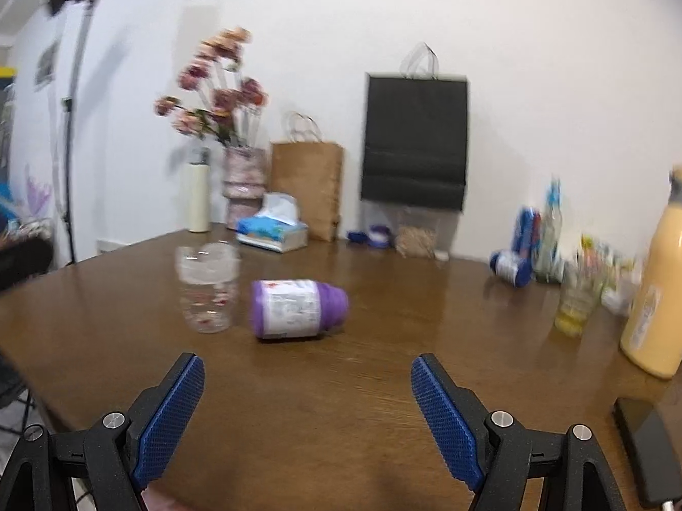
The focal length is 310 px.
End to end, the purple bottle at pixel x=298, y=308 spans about 10.6 centimetres.
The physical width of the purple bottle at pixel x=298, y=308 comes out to 6.4 centimetres.
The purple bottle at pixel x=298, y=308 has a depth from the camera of 31.7 centimetres.
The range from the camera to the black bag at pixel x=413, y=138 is 64.0 centimetres.
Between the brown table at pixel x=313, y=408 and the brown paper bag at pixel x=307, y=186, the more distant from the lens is the brown paper bag.
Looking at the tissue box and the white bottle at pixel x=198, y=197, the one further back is the white bottle.
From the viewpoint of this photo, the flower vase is 82.5 centimetres away.
